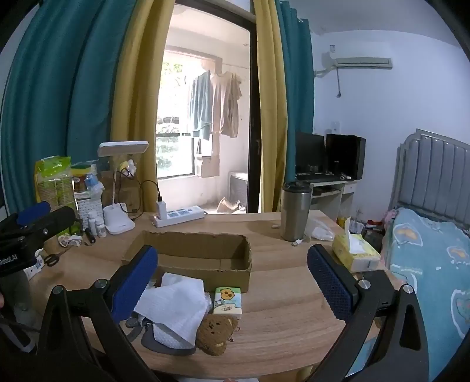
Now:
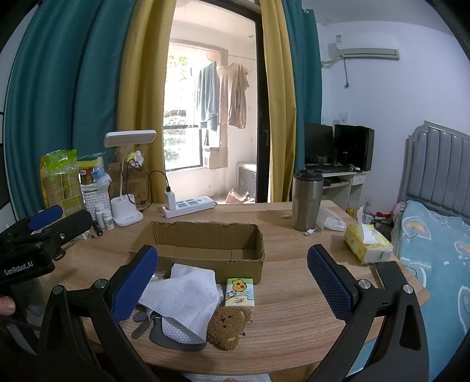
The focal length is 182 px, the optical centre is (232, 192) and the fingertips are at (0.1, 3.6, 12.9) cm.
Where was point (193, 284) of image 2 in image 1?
[182, 292]
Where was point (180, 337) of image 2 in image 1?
[170, 342]
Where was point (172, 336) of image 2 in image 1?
[163, 341]
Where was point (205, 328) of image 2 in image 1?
[194, 334]
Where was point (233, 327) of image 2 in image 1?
[222, 334]
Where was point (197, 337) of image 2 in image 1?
[186, 342]
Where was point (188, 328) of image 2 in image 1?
[178, 333]
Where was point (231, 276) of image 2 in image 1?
[219, 285]
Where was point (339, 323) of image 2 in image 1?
[326, 329]
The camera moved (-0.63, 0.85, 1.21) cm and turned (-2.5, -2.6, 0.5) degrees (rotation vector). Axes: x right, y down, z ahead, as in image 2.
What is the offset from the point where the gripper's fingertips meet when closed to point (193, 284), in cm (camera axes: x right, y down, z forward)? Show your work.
In image 1: (182, 292)
Lens distortion: too large to triangulate
Depth by eye ~ 23.1 cm
Right of the camera ~ -5.6 cm
Down from the camera ~ 13.1 cm
Offset = (right, down, depth) - fingertips = (-5.6, 13.1, 23.1) - (0.1, 3.6, 12.9) = (-5.7, 9.5, 10.2) cm
Between the fingers? no
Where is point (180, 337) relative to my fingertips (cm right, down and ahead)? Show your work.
In image 1: (170, 342)
Lens distortion: too large to triangulate
Depth by eye ~ 17.9 cm
Right of the camera ~ -7.0 cm
Down from the camera ~ 19.6 cm
Offset = (right, down, depth) - fingertips = (-7.0, 19.6, 17.9) - (0.1, 3.6, 12.9) = (-7.1, 16.0, 5.0) cm
Between the fingers? no
